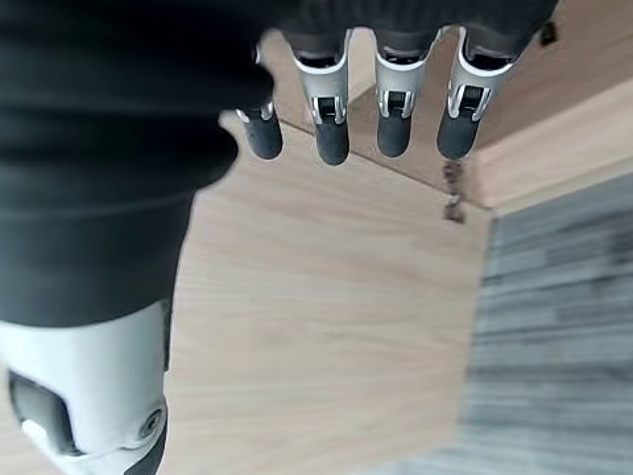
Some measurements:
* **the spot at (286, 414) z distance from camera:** 487mm.
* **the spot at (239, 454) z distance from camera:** 451mm.
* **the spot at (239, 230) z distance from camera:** 437mm.
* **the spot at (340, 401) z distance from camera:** 541mm.
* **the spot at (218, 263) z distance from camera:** 424mm.
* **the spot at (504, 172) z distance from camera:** 699mm.
